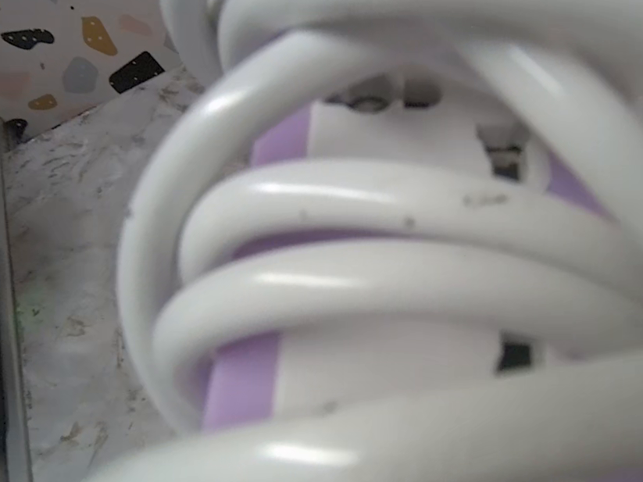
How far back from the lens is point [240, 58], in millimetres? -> 73 mm
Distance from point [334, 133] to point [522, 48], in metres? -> 0.029 m
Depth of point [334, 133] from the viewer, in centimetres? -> 7.6 cm
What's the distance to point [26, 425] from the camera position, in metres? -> 0.341 m
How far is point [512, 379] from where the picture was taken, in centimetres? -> 4.9 cm
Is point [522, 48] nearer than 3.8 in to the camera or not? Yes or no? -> Yes
